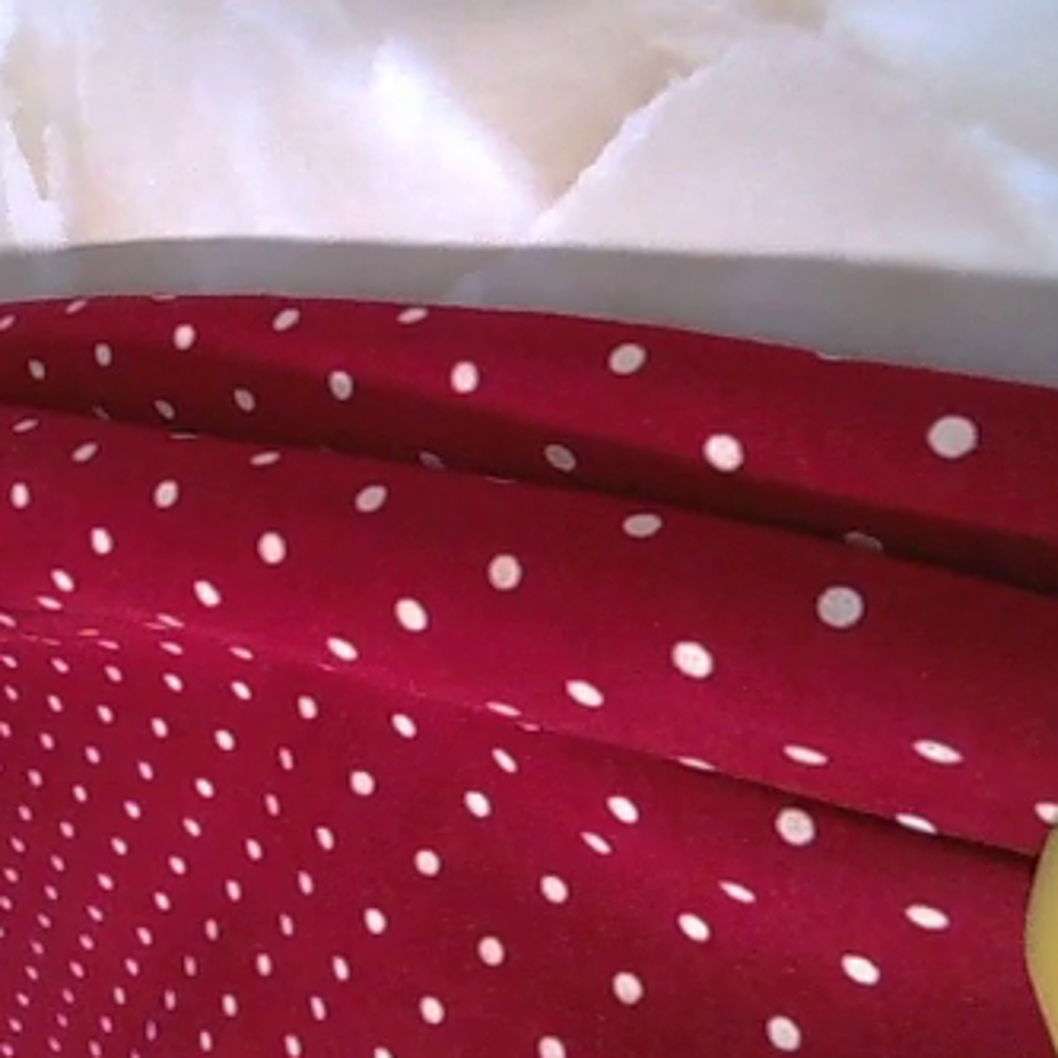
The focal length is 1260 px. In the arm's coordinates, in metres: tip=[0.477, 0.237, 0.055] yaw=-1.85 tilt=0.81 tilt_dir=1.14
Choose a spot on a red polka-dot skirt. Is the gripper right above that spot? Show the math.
Red polka-dot skirt: at (436, 735)
Where the gripper would land: (618, 754)
Offset right in the image ≈ -0.030 m
Offset up in the image ≈ -0.017 m
Image right, in the arm's axes = (cos(yaw), sin(yaw)) = (cos(-1.85), sin(-1.85)) = (-0.276, -0.961)
Image up, in the arm's axes = (-sin(yaw), cos(yaw)) = (0.961, -0.276)
Move = offset right * image right + offset up * image up = -0.030 * (-0.276, -0.961) + (-0.017) * (0.961, -0.276) = (-0.008, 0.034) m
Target = tip + move = (0.477, 0.237) + (-0.008, 0.034) = (0.469, 0.271) m
Distance to move = sqrt((-0.008)^2 + 0.034^2) = 0.035 m
Lined up (within 0.02 m)? 0.035 >= 0.02, so no
